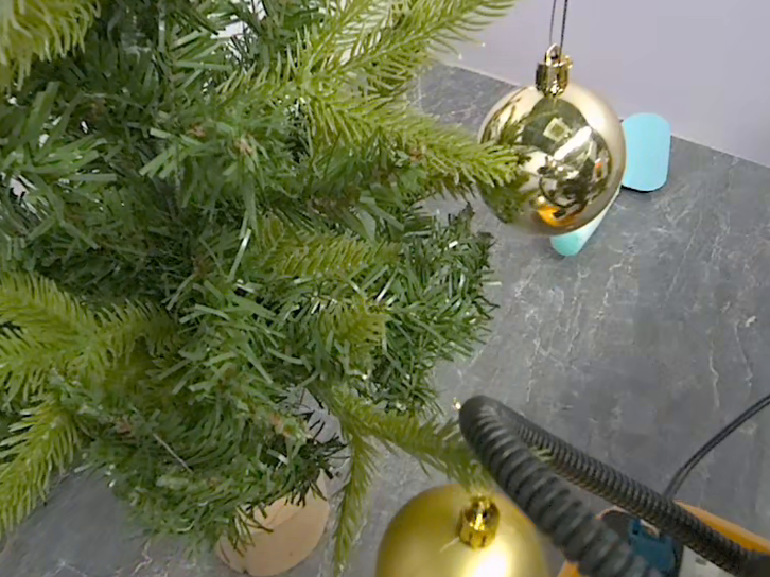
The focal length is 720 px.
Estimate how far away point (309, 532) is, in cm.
42.5
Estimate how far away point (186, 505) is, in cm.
23.9
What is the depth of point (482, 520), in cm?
22.7
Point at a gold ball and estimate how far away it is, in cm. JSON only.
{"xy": [461, 572], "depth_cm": 22.6}
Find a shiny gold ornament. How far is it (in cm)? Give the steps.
Pixel: (554, 117)
Opposite edges: (496, 212), (604, 102)
Size in the image = sqrt((604 - 496)**2 + (212 - 102)**2) = 154 px
Physical size ~ 5.6 cm
Distance = focal length * physical size / size in the image = 720 * 5.6 / 154 = 26.2 cm
